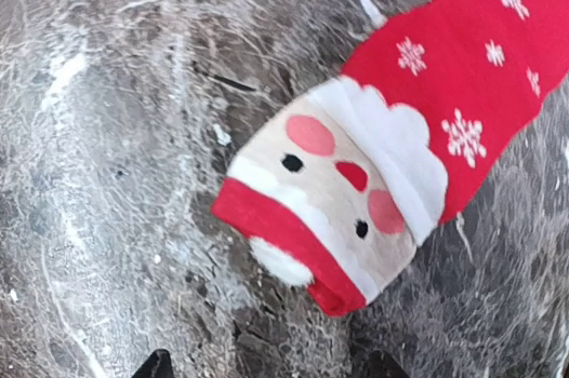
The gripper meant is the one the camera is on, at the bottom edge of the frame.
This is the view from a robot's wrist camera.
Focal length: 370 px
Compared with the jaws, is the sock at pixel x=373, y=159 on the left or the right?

right

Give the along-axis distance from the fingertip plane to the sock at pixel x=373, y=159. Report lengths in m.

0.076 m

